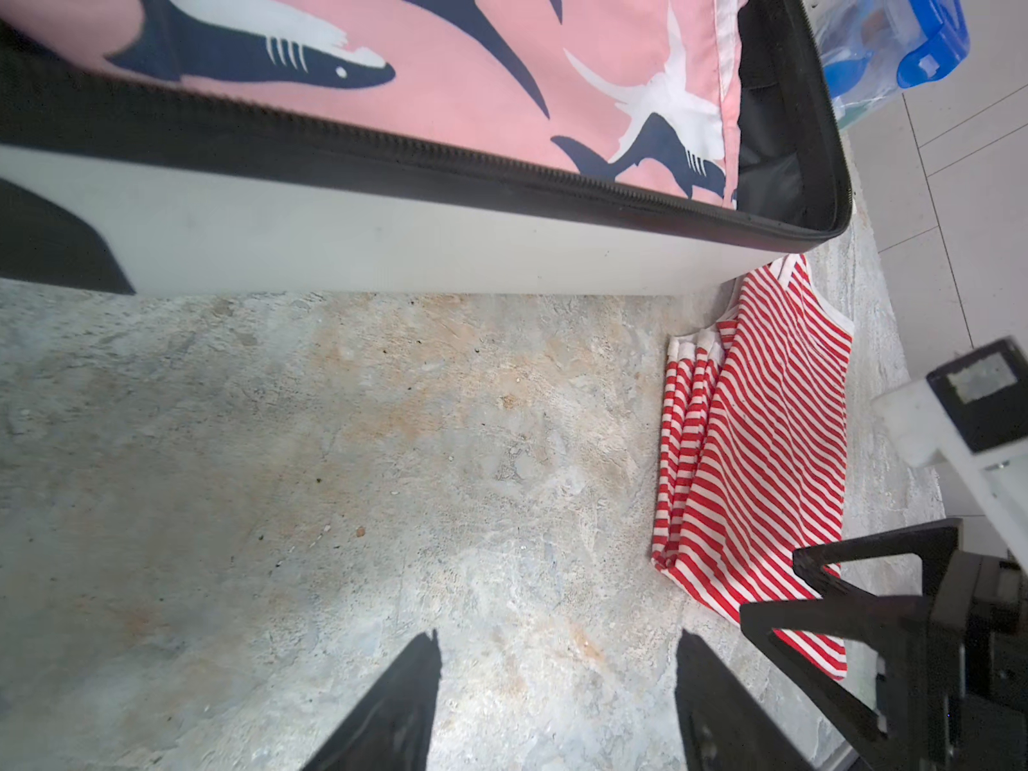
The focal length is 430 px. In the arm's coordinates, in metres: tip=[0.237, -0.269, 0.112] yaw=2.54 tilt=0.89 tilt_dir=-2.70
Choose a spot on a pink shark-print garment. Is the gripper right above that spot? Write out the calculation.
Pink shark-print garment: at (597, 89)
Where the gripper would land: (419, 602)
Offset right in the picture ≈ 0.037 m
Offset up in the picture ≈ 0.195 m
Picture right, in the arm's axes = (cos(yaw), sin(yaw)) = (cos(2.54), sin(2.54)) = (-0.824, 0.566)
Picture up, in the arm's axes = (-sin(yaw), cos(yaw)) = (-0.566, -0.824)
Move = offset right × picture right + offset up × picture up = 0.037 × (-0.824, 0.566) + 0.195 × (-0.566, -0.824) = (-0.141, -0.140) m
New position = tip + move = (0.237, -0.269) + (-0.141, -0.140) = (0.096, -0.409) m
Distance to move = √((-0.141)² + (-0.140)²) = 0.199 m
Lined up (within 0.02 m)? 0.199 ≥ 0.02, so no
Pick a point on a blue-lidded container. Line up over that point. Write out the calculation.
Blue-lidded container: at (893, 46)
Where the gripper would land: (419, 602)
Offset right in the picture ≈ 0.223 m
Offset up in the picture ≈ 0.289 m
Picture right, in the arm's axes = (cos(yaw), sin(yaw)) = (cos(2.54), sin(2.54)) = (-0.824, 0.566)
Picture up, in the arm's axes = (-sin(yaw), cos(yaw)) = (-0.566, -0.824)
Move = offset right × picture right + offset up × picture up = 0.223 × (-0.824, 0.566) + 0.289 × (-0.566, -0.824) = (-0.347, -0.112) m
New position = tip + move = (0.237, -0.269) + (-0.347, -0.112) = (-0.110, -0.381) m
Distance to move = √((-0.347)² + (-0.112)²) = 0.365 m
Lined up before moving (within 0.02 m)? 0.365 ≥ 0.02, so no
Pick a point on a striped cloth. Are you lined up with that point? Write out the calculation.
Striped cloth: at (752, 435)
Where the gripper would land: (419, 602)
Offset right in the picture ≈ 0.230 m
Offset up in the picture ≈ 0.089 m
Picture right, in the arm's axes = (cos(yaw), sin(yaw)) = (cos(2.54), sin(2.54)) = (-0.824, 0.566)
Picture up, in the arm's axes = (-sin(yaw), cos(yaw)) = (-0.566, -0.824)
Move = offset right × picture right + offset up × picture up = 0.230 × (-0.824, 0.566) + 0.089 × (-0.566, -0.824) = (-0.240, 0.057) m
New position = tip + move = (0.237, -0.269) + (-0.240, 0.057) = (-0.003, -0.212) m
Distance to move = √((-0.240)² + 0.057²) = 0.247 m
Lined up (within 0.02 m)? 0.247 ≥ 0.02, so no
